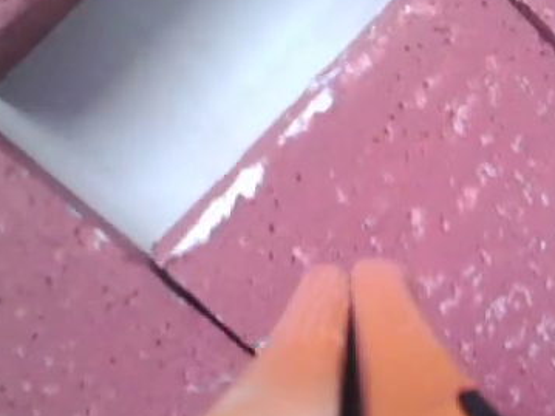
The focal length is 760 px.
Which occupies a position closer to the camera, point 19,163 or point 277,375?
point 277,375

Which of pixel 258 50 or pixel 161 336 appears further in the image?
pixel 258 50

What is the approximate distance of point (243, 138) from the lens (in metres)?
0.240

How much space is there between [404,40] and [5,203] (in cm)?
10.6

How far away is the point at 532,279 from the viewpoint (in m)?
0.208

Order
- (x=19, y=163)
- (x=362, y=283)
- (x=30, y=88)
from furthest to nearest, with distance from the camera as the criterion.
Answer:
(x=30, y=88) > (x=19, y=163) > (x=362, y=283)

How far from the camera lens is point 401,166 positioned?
201 millimetres

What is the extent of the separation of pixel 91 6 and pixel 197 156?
0.179ft

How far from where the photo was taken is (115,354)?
0.615 feet

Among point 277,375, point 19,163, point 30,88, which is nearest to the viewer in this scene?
point 277,375

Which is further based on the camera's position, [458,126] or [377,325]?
[458,126]

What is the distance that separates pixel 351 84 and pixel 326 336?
0.378 feet

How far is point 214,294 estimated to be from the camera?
19.3 centimetres

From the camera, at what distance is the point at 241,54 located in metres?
0.239

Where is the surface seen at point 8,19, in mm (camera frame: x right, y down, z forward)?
(-62, -44, 182)

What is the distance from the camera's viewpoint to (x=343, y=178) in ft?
0.651

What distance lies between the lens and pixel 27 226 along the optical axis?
0.599 ft

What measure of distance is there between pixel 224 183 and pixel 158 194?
0.042 metres

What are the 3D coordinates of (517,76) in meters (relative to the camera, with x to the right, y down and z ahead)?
(0.067, -0.037, 0.207)

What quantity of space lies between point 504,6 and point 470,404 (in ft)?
0.504

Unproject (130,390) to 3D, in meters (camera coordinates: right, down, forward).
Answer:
(-0.033, 0.042, 0.189)

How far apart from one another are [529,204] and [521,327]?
0.109 feet

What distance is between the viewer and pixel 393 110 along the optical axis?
20.0 centimetres
